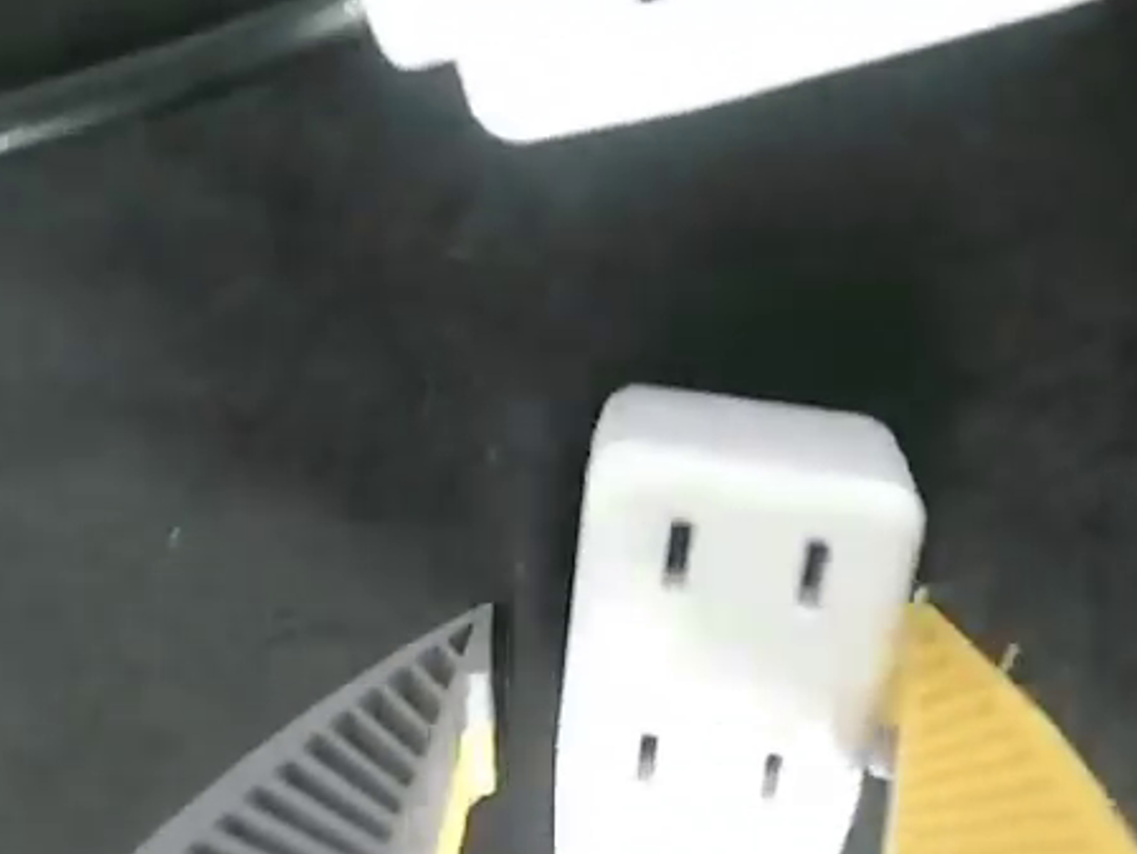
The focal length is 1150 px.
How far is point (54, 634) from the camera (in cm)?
14.0
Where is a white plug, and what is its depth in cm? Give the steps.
Pixel: (750, 530)
Edge pixels: (567, 643), (878, 684)
Span in pixels = √((878 − 567)² + (684 − 643)²) = 314 px
Physical span ≈ 3.1 cm
Depth = focal length × physical span / span in pixels = 1150 × 3.1 / 314 = 11.4 cm
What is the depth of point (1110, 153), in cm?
10.5
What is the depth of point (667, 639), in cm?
11.3
